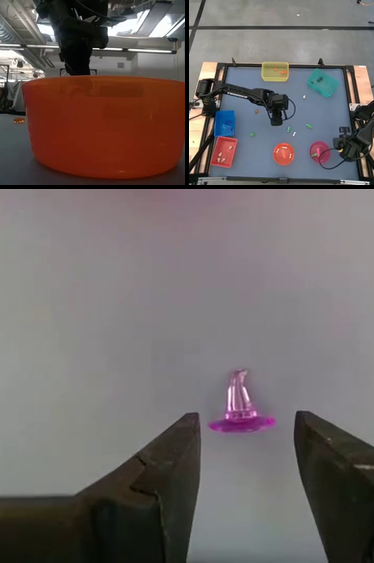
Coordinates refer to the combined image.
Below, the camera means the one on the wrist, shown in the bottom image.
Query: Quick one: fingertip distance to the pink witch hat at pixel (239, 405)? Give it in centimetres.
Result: 1.9
